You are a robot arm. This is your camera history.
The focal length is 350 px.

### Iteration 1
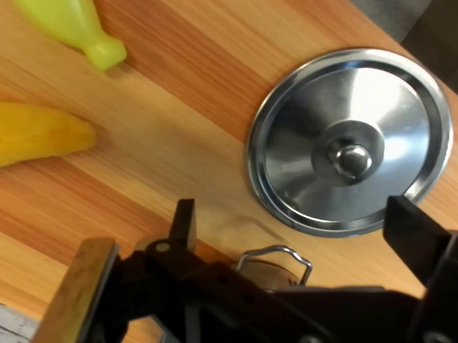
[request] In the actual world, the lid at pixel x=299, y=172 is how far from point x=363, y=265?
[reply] It comes to 7.4cm.
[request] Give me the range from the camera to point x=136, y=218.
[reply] About 19.5cm from the camera.

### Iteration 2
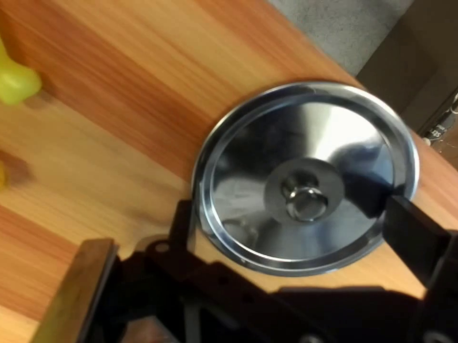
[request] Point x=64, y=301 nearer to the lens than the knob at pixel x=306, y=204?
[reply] yes
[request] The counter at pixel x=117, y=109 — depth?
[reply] The camera is 14.5cm from the counter at pixel x=117, y=109.
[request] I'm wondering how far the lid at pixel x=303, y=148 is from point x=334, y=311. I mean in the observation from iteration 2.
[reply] 7.9cm
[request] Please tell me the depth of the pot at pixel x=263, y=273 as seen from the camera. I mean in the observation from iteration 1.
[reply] Roughly 19.8cm.
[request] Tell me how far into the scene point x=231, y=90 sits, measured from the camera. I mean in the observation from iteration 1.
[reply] The depth is 16.8cm.
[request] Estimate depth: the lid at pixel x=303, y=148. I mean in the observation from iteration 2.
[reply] The camera is 15.1cm from the lid at pixel x=303, y=148.
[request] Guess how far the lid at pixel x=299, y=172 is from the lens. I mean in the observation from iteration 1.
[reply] I'd say 18.2cm.
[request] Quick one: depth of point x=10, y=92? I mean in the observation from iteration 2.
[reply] That's 12.4cm.
